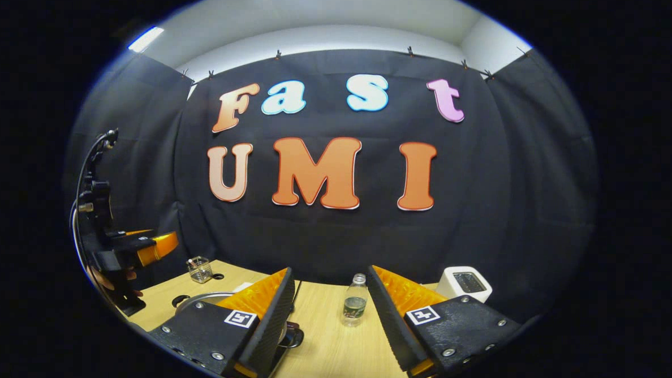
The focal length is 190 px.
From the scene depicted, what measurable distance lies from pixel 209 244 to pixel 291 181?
0.653 metres

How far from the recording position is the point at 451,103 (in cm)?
66.5

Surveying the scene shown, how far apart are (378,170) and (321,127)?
302 mm

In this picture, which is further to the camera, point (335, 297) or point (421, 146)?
point (421, 146)

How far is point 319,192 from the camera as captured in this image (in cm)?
72.9

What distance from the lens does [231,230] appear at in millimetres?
761

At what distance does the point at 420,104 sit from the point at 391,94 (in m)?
0.142

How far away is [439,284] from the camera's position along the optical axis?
19.57 inches

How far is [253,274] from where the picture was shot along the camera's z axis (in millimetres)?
657

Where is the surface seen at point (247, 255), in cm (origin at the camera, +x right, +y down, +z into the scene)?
(-44.7, 38.5, 78.4)

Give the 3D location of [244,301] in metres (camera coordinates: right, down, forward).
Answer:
(-0.055, 0.078, 0.080)

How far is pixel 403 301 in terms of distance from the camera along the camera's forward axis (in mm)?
85

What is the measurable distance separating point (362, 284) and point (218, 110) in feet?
3.447

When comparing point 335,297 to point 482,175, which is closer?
point 335,297

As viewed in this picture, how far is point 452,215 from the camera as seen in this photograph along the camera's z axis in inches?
28.57

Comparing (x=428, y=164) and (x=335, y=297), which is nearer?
(x=335, y=297)

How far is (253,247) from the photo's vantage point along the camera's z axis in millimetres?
776

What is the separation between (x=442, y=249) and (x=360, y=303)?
0.577 meters

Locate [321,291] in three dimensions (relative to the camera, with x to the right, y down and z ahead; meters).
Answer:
(-0.052, 0.460, 0.613)

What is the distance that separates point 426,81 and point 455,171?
528 millimetres

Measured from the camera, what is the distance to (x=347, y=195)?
733 mm
